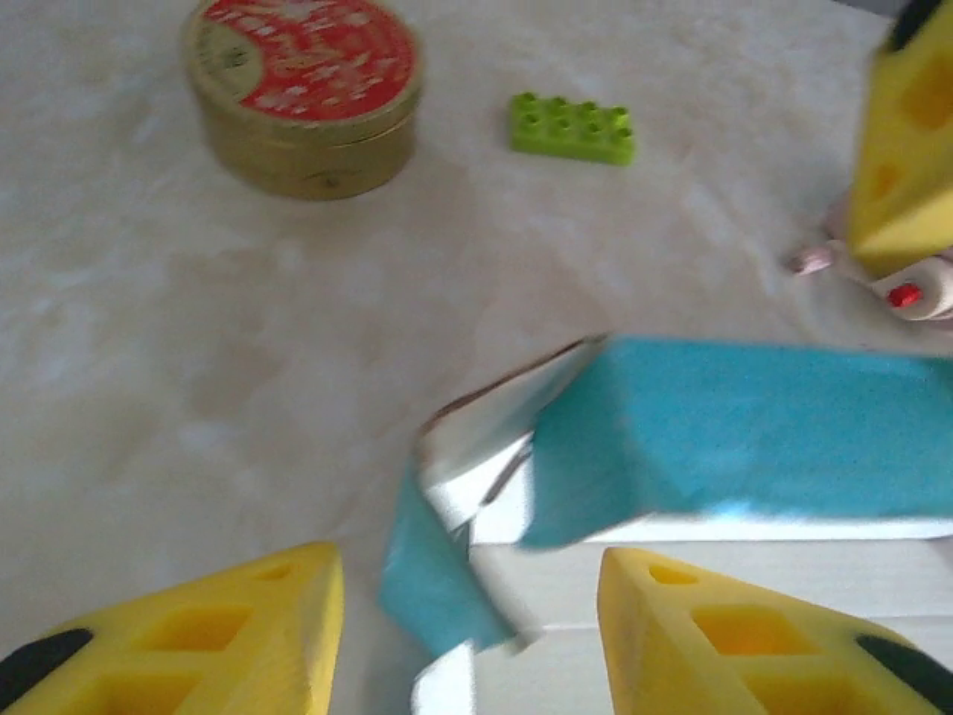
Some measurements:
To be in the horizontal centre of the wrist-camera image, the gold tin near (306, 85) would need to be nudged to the right.
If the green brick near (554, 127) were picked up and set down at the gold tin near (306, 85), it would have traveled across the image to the left.
